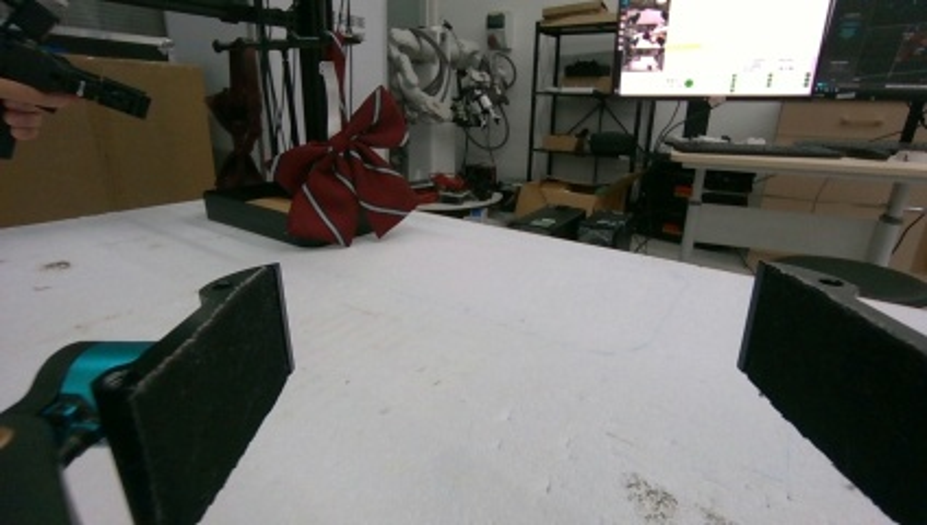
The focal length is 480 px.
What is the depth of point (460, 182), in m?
3.101
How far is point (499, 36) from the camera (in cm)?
329.3
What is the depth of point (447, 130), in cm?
327.3
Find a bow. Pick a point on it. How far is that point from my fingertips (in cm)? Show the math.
Where the fingertips would meet: at (501, 289), depth ≈ 11.2 cm
Bow: at (344, 182), depth ≈ 44.1 cm
Ahead = object depth − fingertip depth = 44.1 − 11.2 = 32.9 cm
Right of the fingertips ≈ -12.0 cm
Down from the fingertips ≈ -8.0 cm
Straight-line distance = √(ahead² + right² + down²) = √(32.9² + (-12.0)² + (-8.0)²) = 35.9 cm
